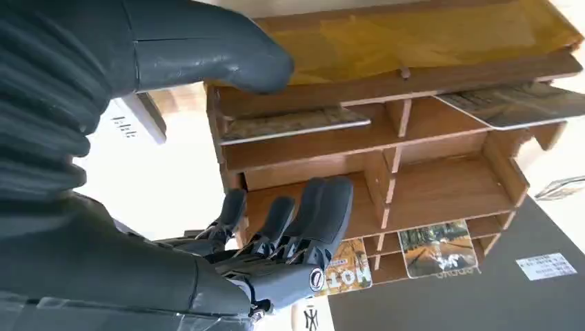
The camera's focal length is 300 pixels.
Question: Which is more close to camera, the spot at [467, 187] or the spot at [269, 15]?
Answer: spot at [269, 15]

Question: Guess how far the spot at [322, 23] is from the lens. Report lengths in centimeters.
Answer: 17.0

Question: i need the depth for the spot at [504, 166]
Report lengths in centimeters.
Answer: 21.4

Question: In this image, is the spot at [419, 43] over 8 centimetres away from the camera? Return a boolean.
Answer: True

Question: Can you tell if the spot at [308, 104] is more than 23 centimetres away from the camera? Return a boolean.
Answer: False

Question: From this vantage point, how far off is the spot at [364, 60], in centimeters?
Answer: 15.6

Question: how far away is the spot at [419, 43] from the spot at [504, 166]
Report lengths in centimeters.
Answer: 12.1

